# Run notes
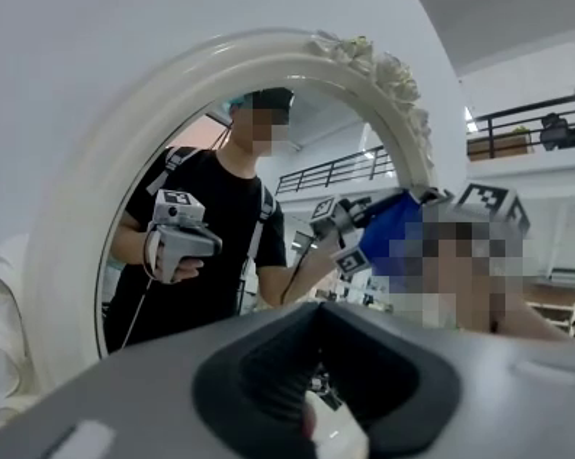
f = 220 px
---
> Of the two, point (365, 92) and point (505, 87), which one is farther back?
Point (505, 87).
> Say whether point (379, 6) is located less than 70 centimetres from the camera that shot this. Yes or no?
Yes.
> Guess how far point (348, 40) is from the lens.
Roughly 21.1 centimetres.
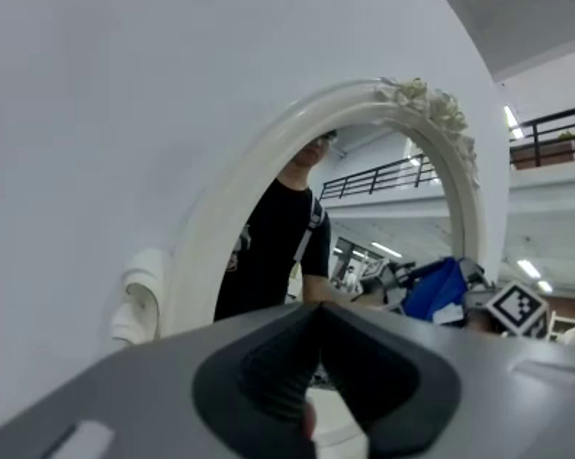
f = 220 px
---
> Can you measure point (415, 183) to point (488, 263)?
Roughly 310.3 centimetres.
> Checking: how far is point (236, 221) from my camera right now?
Roughly 21.0 centimetres.
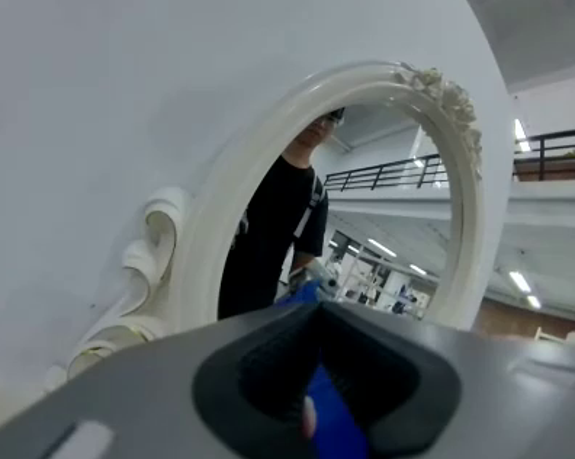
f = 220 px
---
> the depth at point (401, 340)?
Roughly 6.7 centimetres.
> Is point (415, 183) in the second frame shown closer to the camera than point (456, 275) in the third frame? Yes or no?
No.
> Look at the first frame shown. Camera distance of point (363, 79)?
Roughly 24.4 centimetres.
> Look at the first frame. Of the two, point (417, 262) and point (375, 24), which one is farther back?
Point (375, 24).
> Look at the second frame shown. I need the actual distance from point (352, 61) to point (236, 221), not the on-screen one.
Roughly 30.0 centimetres.
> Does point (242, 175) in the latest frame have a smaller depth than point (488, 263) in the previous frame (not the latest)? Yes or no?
Yes.
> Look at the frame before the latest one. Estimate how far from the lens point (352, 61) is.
Roughly 27.1 centimetres.
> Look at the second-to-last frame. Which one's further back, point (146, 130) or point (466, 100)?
Point (466, 100).
